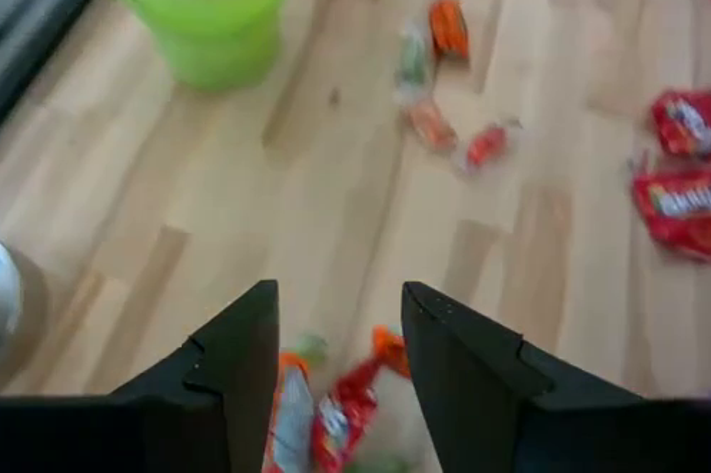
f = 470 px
How far is the red packet near <691, 139> from my fingertips, in millimetres? No need to be exact. Return JSON.
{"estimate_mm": 413}
